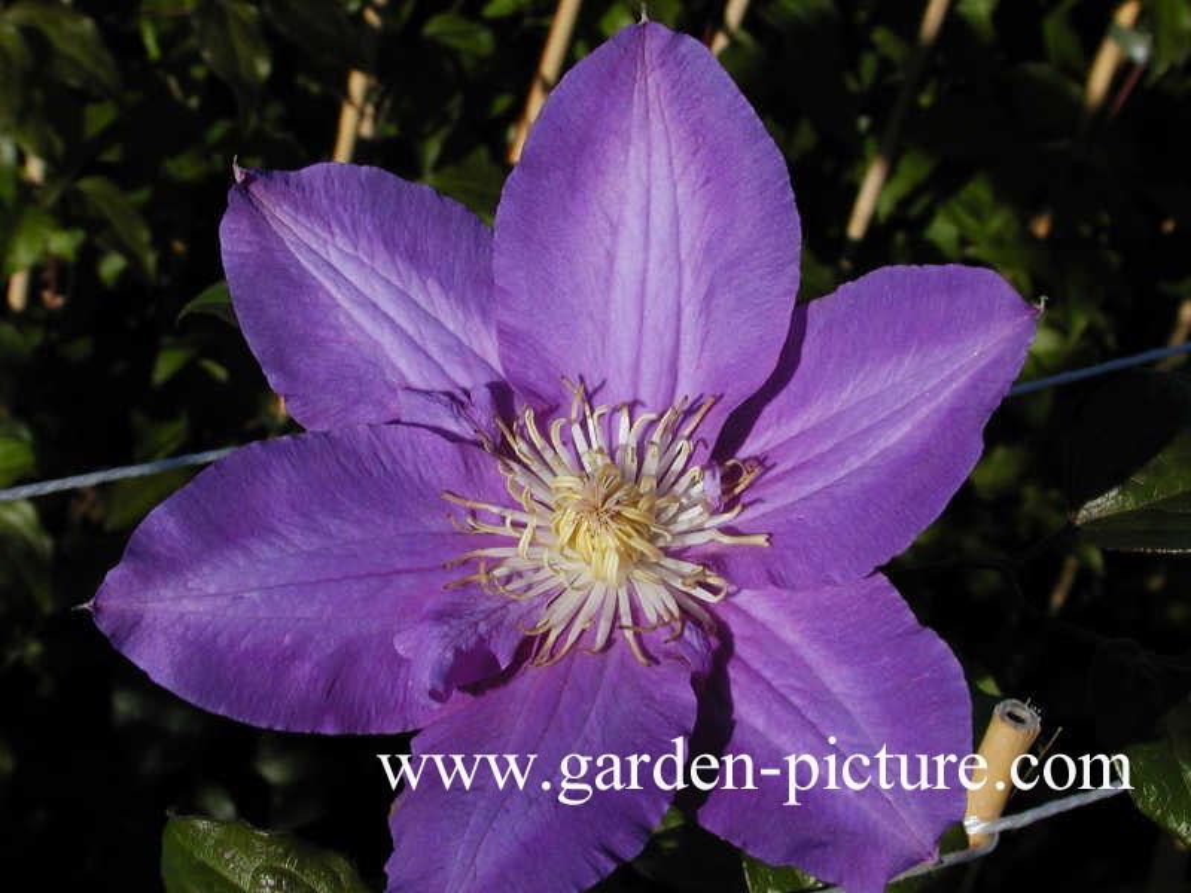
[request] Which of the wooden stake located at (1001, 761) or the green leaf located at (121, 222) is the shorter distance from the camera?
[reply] wooden stake
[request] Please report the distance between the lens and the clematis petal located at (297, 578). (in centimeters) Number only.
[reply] 34.8
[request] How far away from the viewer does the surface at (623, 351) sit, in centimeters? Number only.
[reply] 37.7
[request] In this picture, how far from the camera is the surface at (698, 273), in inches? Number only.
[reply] 14.6
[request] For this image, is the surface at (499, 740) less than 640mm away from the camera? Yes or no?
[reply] Yes
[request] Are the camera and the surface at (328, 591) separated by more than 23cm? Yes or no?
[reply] Yes
